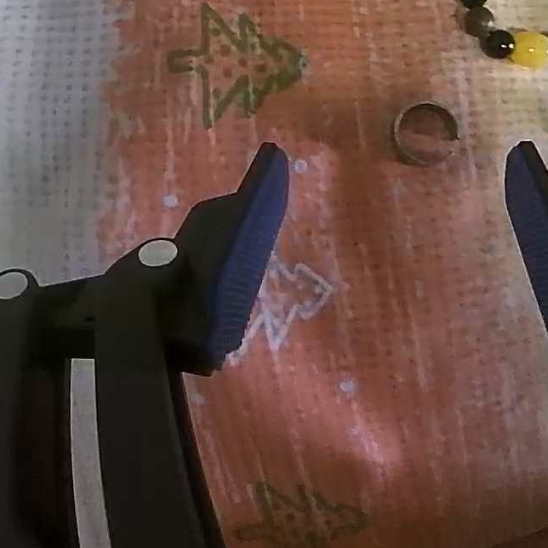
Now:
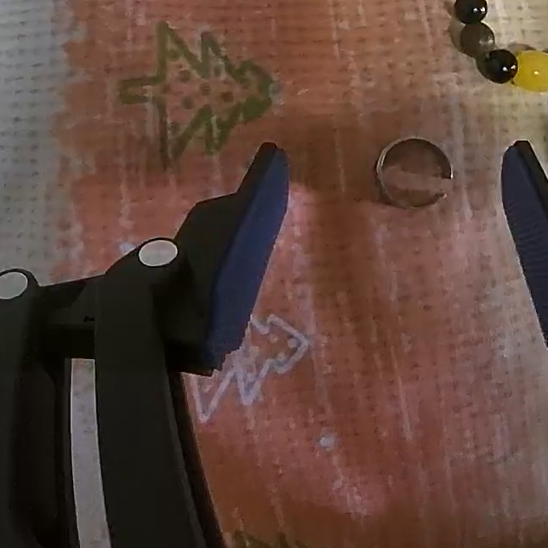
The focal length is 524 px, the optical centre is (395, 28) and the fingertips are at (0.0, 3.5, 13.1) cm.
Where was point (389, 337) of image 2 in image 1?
[405, 284]
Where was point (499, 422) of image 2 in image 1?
[506, 370]
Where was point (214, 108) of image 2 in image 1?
[251, 78]
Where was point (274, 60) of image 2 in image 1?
[302, 38]
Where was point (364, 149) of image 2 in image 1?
[381, 114]
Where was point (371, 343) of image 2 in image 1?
[388, 289]
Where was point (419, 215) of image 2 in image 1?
[430, 173]
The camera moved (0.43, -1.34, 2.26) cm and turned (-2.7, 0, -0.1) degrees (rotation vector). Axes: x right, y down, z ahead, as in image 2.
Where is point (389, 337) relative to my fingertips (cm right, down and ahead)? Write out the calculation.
Match in image 1: (405, 284)
Lens distortion: too large to triangulate
Estimated depth ≈ 12.1 cm
Right of the camera ≈ -0.2 cm
Down from the camera ≈ 8.2 cm
From the fingertips = (right, down, depth) - fingertips = (-0.2, 8.2, 12.1) - (0.0, 3.5, 13.1) = (-0.2, 4.7, -1.0) cm
If I closed now, would that point be between the fingertips? no
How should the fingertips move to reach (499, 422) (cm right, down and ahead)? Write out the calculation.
Match in image 1: (506, 370)
Lens distortion: too large to triangulate
Estimated depth ≈ 11.7 cm
Right of the camera ≈ 3.0 cm
Down from the camera ≈ 11.3 cm
From the fingertips = (right, down, depth) - fingertips = (3.0, 11.3, 11.7) - (0.0, 3.5, 13.1) = (3.0, 7.8, -1.4) cm
If I closed now, would that point be between the fingertips? no
